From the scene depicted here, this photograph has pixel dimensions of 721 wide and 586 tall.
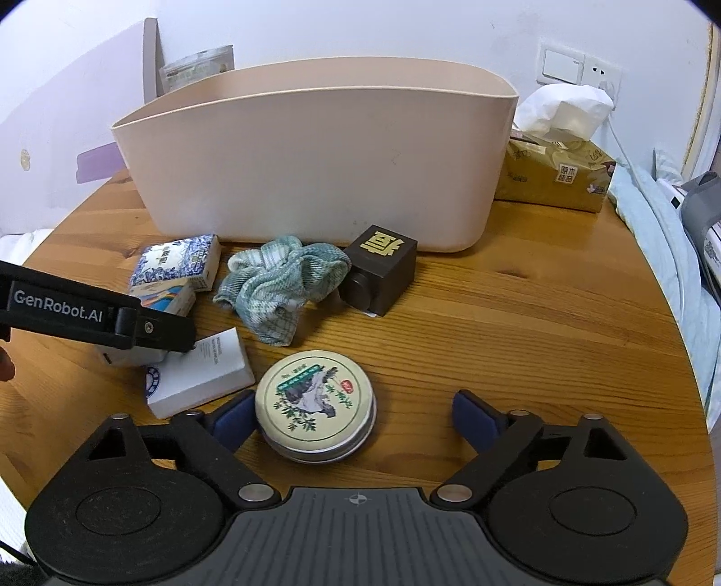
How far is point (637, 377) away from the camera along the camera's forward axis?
157 mm

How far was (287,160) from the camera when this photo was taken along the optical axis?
176mm

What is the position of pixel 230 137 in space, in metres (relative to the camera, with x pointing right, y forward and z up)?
(-0.073, 0.165, 0.104)

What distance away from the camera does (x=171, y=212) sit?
0.227 meters

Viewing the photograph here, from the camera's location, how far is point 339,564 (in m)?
0.040

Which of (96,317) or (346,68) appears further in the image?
(346,68)

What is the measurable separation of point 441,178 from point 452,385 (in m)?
0.114

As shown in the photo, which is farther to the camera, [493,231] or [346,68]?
[346,68]

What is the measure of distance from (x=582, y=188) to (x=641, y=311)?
0.136 metres

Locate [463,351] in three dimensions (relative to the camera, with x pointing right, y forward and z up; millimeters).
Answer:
(58, 179, -19)

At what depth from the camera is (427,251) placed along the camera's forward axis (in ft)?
0.770

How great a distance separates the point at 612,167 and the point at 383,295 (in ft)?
0.898

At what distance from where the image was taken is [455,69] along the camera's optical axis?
0.849 feet

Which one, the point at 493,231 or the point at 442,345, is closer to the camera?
the point at 442,345

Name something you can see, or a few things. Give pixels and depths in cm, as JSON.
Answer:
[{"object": "green scrunchie", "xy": [282, 281], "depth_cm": 15.4}, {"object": "tissue box", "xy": [556, 173], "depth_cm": 24.8}, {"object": "dark cube", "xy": [381, 272], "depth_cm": 17.7}, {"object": "round tin", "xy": [315, 398], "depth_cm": 12.6}, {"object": "beige tub", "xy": [315, 166], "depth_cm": 17.8}]

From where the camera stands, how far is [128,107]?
52.5 cm

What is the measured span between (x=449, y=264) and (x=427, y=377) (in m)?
0.092

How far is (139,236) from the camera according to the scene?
0.276 meters
